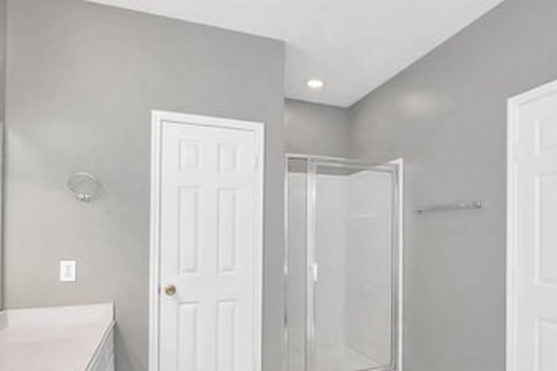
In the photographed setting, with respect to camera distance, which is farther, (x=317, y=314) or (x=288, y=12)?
(x=317, y=314)

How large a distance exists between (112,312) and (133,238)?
0.47 m

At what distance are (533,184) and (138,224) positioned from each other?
2.36 metres

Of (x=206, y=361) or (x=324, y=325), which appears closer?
(x=206, y=361)

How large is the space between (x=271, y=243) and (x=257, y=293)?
0.36 metres

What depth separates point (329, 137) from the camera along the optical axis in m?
4.42

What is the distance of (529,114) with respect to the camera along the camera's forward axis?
84.0 inches

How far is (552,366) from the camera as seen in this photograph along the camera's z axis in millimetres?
1800

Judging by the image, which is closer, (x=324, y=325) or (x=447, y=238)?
(x=447, y=238)

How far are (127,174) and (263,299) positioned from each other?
1.20 metres

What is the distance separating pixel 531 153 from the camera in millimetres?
2088

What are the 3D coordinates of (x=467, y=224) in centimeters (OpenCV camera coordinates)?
(126, 26, 251)

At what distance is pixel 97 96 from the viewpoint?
9.04 ft

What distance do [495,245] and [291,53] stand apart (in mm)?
2082

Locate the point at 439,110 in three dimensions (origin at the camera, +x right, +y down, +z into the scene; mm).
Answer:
(1193, -526, 2905)

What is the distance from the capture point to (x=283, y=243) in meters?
2.91

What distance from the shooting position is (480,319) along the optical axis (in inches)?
90.6

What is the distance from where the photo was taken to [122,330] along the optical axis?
2.56 m

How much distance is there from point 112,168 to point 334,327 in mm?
2161

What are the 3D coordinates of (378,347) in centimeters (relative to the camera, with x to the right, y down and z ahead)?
(89, 143, 328)

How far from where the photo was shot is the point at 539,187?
6.60ft
